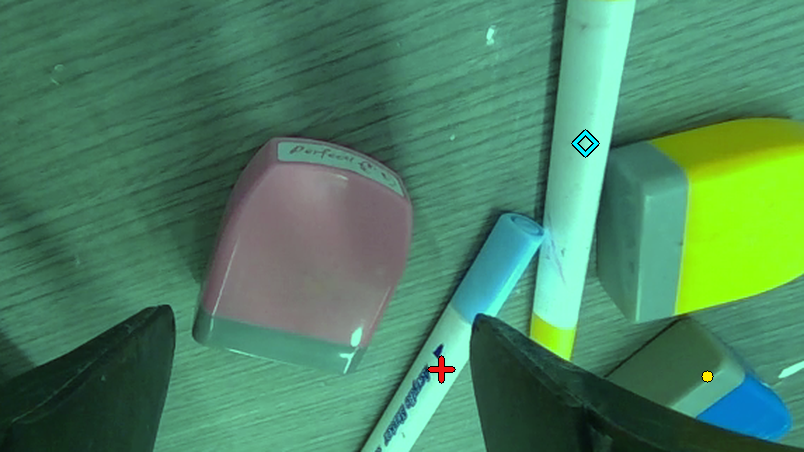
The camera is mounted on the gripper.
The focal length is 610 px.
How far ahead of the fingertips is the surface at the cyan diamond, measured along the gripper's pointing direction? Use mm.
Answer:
about 25 millimeters
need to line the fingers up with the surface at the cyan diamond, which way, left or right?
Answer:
right
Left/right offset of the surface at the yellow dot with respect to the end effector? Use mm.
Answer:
109 millimeters right
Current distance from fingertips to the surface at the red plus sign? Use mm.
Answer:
about 45 millimeters
